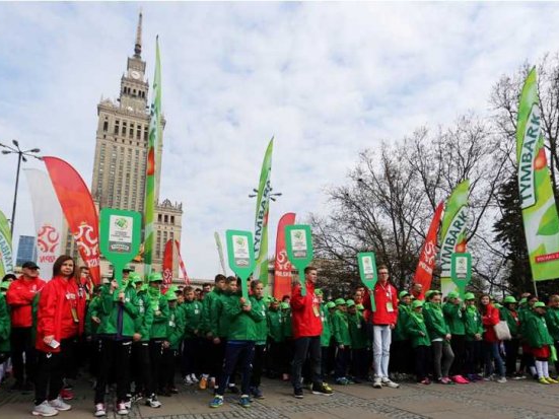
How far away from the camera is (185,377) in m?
9.57

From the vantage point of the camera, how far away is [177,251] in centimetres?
2202

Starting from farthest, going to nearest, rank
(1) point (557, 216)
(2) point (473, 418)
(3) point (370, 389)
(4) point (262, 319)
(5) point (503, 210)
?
(5) point (503, 210)
(1) point (557, 216)
(3) point (370, 389)
(4) point (262, 319)
(2) point (473, 418)

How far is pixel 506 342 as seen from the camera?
35.4ft

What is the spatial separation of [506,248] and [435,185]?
17.5 feet

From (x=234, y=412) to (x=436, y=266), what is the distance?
2188 centimetres

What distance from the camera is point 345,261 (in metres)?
25.5

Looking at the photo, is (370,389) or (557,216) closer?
(370,389)

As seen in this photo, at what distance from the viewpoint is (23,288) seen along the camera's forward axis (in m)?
7.54

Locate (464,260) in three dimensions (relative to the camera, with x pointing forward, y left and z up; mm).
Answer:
(11012, -4649, -1279)

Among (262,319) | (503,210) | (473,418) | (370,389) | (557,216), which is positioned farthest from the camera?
(503,210)

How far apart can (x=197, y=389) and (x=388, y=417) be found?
401 cm

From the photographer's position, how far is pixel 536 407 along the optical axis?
21.7 ft

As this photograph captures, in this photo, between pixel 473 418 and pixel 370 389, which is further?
pixel 370 389

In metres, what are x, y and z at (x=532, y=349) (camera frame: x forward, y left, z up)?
(10.08, -5.84, -3.24)

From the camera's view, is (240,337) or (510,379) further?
(510,379)

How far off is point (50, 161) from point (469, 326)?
9.32 metres

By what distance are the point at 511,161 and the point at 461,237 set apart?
35.5 ft

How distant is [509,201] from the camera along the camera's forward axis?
25688mm

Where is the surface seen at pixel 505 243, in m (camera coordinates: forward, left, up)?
(24.57, -12.73, -1.94)

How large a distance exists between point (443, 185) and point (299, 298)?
1984cm

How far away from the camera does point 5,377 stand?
9.11m

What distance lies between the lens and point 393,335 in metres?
9.89
